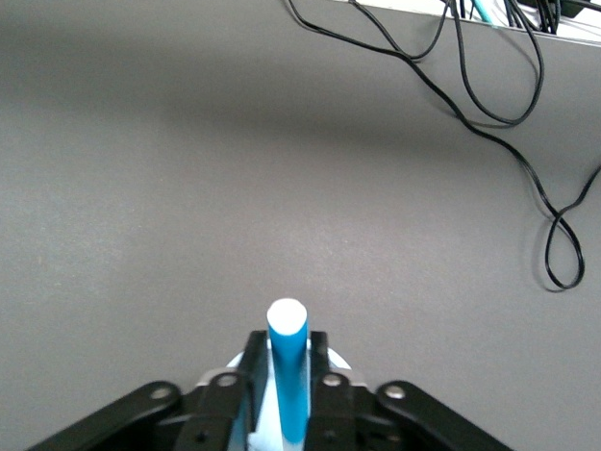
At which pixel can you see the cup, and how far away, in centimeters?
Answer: Not in view
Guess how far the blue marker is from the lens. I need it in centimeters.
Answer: 15.6 cm
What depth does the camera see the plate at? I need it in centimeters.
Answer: Not in view
